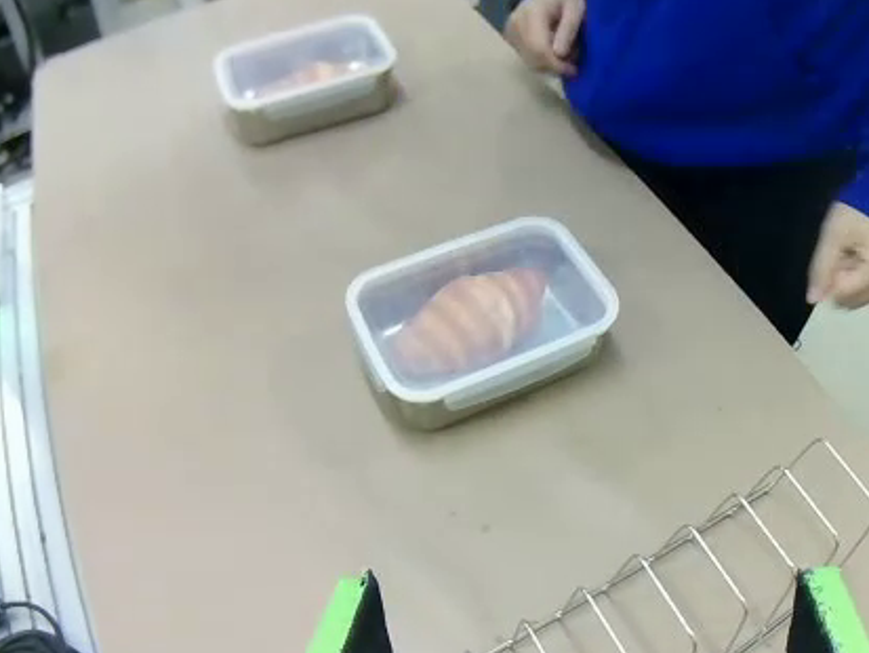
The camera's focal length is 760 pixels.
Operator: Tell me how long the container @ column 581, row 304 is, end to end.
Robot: 19.8 cm.
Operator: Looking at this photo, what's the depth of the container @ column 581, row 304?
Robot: That's 62.3 cm.
